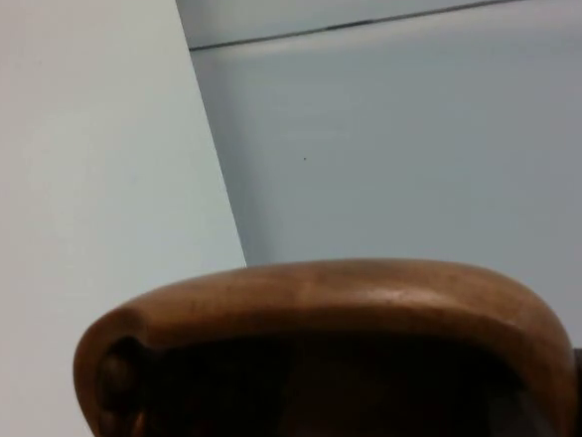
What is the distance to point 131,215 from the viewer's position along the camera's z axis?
0.488 metres

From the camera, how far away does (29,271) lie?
1.346ft

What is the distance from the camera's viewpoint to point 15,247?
401mm

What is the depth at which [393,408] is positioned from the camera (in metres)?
0.131

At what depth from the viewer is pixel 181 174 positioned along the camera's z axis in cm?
53.9

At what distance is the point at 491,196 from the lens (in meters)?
0.508

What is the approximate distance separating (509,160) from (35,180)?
35.6 centimetres

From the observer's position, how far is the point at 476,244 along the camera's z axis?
53.1cm

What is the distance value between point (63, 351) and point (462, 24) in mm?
379

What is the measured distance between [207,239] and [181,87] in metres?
0.140

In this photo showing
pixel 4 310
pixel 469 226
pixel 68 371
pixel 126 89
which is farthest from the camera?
pixel 469 226

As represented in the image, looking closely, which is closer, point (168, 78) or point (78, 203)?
point (78, 203)

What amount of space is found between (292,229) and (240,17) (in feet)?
0.687

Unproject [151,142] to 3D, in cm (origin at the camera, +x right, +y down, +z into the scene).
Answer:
(-11.6, -6.3, 50.7)

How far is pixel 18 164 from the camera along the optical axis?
0.402 meters

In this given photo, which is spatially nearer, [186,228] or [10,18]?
[10,18]

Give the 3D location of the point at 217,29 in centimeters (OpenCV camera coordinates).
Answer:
(-6.7, -17.1, 55.2)

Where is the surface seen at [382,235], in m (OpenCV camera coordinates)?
(0.087, 0.016, 0.571)

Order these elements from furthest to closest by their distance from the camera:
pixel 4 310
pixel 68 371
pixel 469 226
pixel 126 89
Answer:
pixel 469 226
pixel 126 89
pixel 68 371
pixel 4 310

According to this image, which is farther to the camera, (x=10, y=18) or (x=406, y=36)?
(x=406, y=36)

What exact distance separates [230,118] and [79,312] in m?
0.240

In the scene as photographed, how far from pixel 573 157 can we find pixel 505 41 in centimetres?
10.4

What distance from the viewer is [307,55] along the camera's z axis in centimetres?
52.6
